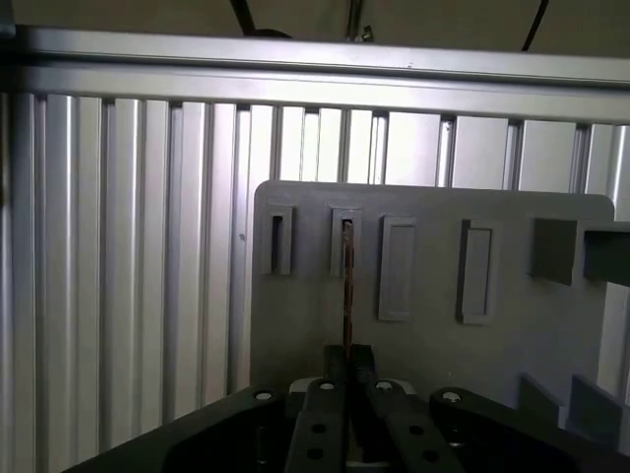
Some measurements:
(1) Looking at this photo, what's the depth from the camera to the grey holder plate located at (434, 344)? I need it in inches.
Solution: 9 in
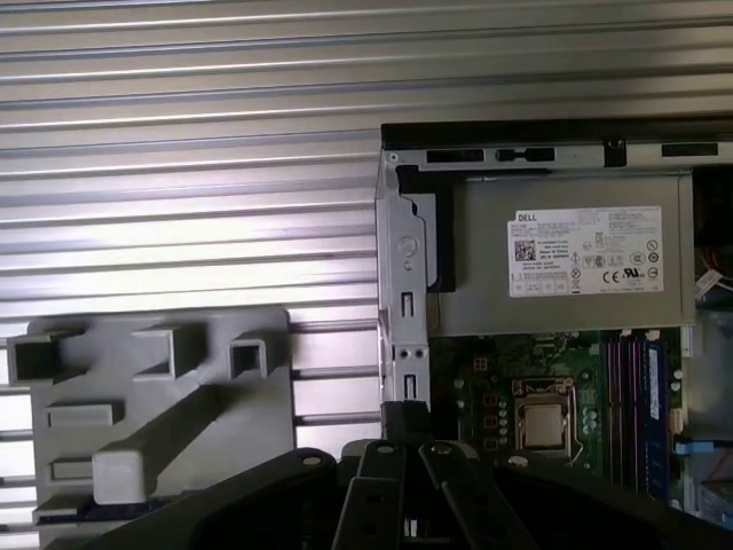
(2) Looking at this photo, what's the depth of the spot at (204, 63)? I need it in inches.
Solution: 15 in
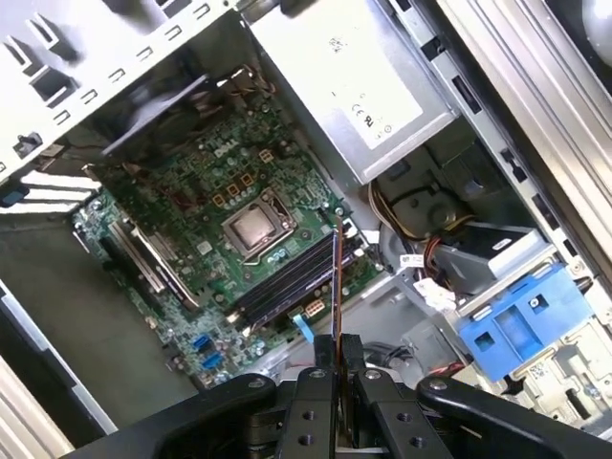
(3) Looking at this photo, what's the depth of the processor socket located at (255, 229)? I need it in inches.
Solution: 15 in
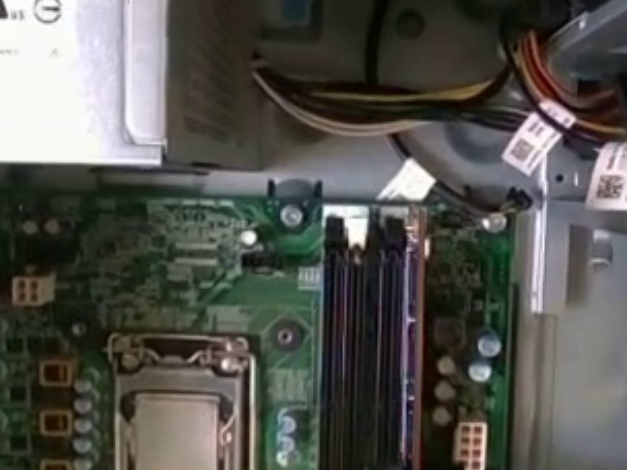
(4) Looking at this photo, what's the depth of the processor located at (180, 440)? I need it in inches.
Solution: 12 in
